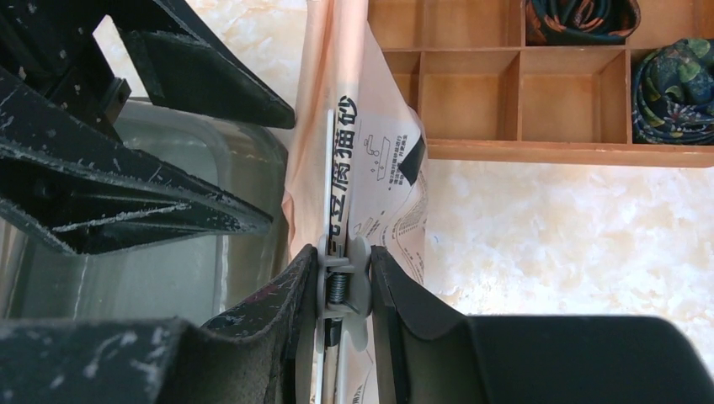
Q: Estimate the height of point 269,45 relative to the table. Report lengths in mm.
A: 0 mm
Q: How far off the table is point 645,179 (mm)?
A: 0 mm
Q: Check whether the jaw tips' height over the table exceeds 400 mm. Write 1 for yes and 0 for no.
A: 0
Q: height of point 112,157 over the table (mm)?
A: 260 mm
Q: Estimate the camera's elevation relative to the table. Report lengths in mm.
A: 361 mm
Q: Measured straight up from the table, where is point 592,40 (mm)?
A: 64 mm
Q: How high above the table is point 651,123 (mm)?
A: 47 mm
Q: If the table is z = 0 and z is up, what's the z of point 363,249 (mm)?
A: 217 mm
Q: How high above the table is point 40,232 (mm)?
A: 250 mm
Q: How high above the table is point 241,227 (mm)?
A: 214 mm
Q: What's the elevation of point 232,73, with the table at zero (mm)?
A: 208 mm
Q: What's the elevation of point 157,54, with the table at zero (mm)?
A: 220 mm
